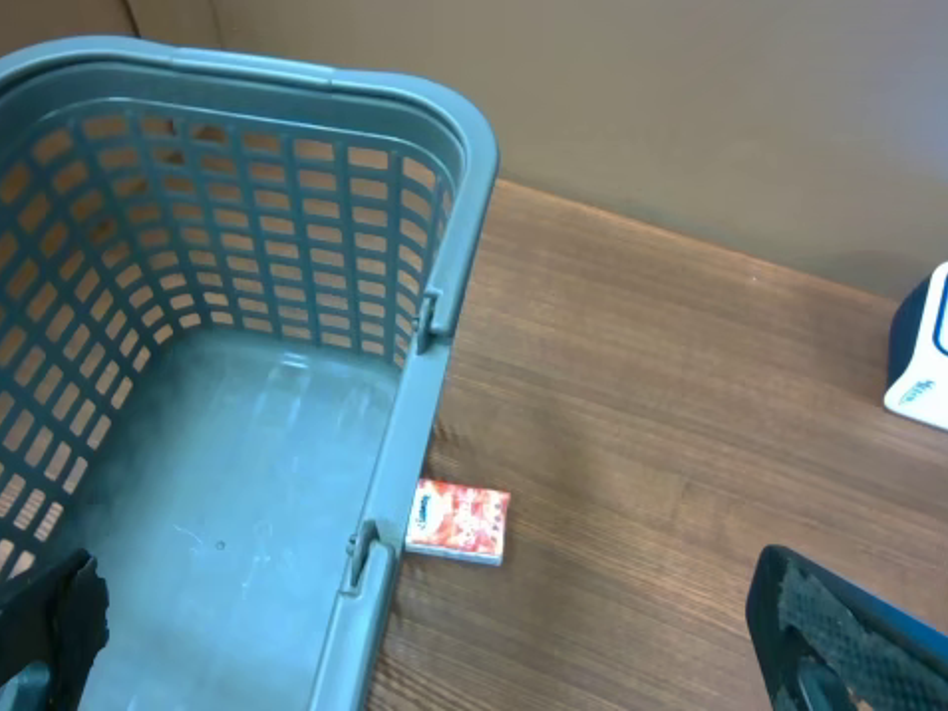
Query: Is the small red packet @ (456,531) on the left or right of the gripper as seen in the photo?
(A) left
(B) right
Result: B
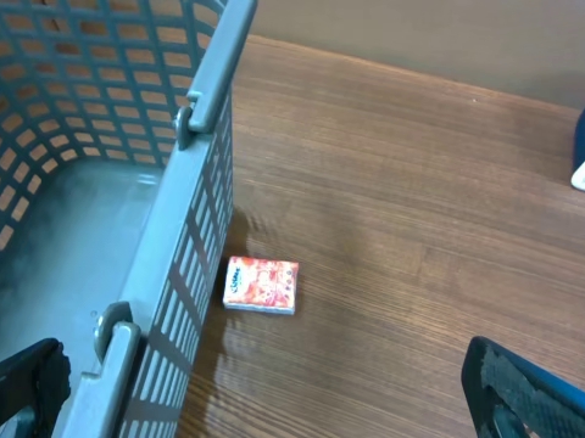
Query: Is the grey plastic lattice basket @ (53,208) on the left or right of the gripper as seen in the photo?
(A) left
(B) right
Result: A
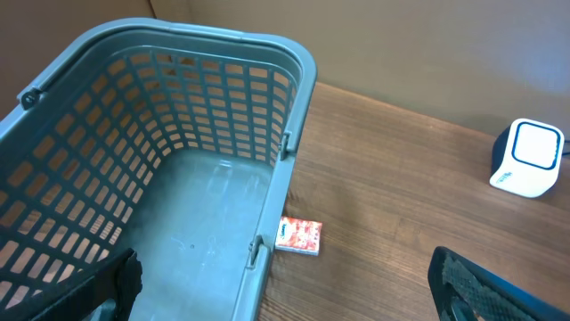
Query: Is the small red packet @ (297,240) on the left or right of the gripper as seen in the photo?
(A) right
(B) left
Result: A
